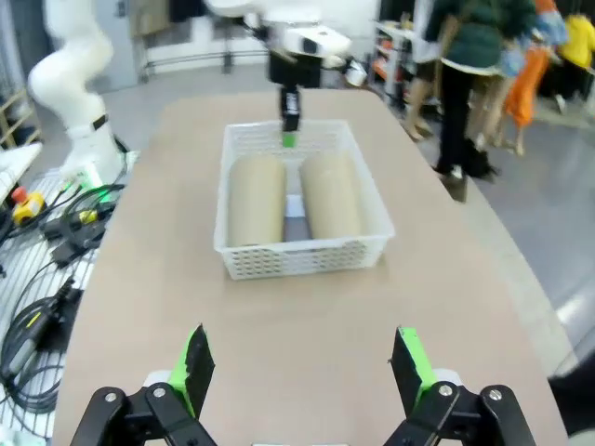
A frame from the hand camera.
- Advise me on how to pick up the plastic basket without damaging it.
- Grip it gently by its rim and keep it level so the contents don't tip out.
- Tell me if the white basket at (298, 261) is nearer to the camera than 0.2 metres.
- no
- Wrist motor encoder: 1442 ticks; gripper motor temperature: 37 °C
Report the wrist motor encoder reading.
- The wrist motor encoder reads 1442 ticks.
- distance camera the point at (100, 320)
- 0.38 metres
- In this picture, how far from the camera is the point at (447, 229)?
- 0.50 metres
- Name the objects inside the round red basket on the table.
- The basket is white and rectangular; it holds two beige cylinders.
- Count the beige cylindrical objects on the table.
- There are two beige cylindrical objects.
